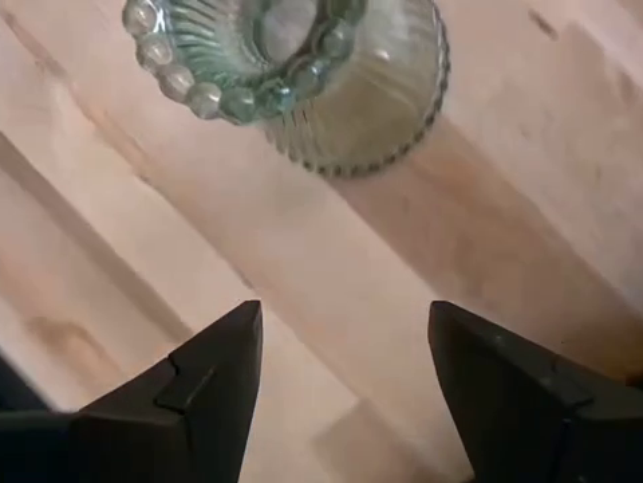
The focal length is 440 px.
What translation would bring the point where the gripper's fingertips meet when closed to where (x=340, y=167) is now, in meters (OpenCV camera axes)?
(-0.001, -0.045, 0.047)

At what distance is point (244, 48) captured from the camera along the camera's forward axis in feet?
0.496

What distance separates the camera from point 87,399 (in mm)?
214

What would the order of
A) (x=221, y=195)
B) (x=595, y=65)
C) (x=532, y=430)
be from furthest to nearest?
(x=221, y=195) → (x=595, y=65) → (x=532, y=430)

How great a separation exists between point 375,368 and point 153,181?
11.7 cm

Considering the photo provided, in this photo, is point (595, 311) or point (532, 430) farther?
point (595, 311)

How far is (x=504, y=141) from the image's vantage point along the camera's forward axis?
142 mm

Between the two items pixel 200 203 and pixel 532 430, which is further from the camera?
pixel 200 203

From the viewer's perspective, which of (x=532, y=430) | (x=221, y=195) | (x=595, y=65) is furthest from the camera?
(x=221, y=195)

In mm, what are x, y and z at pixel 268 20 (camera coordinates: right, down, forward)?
(-18, -77, 149)

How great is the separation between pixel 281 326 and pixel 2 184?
0.145 meters

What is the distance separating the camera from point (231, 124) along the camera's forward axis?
0.162 m

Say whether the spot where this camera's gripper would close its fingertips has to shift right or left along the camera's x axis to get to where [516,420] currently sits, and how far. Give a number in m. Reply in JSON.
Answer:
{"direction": "right", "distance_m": 0.023}

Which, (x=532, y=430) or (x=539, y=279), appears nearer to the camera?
(x=532, y=430)

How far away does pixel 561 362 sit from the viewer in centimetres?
7.2

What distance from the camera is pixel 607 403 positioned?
0.059m

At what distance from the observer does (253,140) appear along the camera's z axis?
0.530 ft

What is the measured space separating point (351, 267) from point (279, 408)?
7.3 cm

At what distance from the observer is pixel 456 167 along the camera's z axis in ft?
0.485

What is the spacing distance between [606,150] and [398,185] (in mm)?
65

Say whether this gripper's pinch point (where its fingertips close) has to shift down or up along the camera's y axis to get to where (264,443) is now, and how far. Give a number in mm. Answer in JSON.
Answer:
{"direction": "down", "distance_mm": 73}

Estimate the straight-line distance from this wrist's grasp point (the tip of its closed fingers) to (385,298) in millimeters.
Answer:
58

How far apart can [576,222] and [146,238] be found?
16.3cm

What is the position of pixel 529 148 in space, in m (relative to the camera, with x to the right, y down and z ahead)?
(0.067, -0.030, 0.141)

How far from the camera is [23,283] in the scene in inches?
8.09

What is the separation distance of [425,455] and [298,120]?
142 mm

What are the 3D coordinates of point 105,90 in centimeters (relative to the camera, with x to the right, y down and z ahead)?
(-8.7, -6.0, 17.0)
